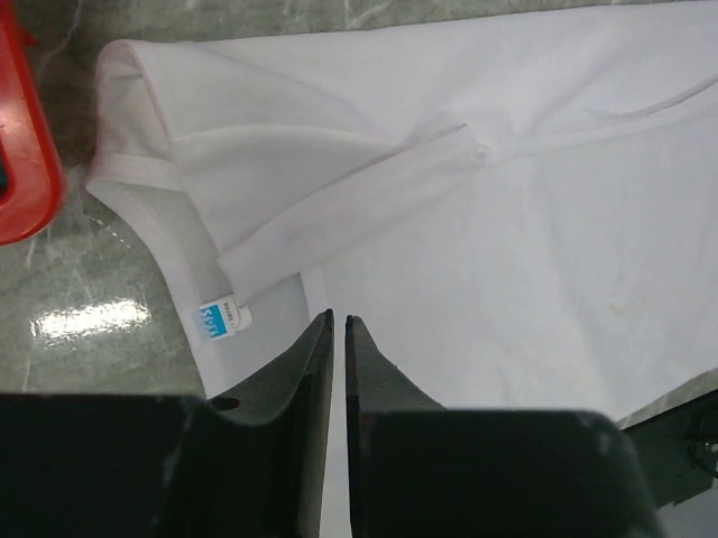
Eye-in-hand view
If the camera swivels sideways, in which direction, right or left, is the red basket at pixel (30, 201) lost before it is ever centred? right
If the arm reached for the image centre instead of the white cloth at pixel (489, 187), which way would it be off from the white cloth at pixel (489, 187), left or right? left
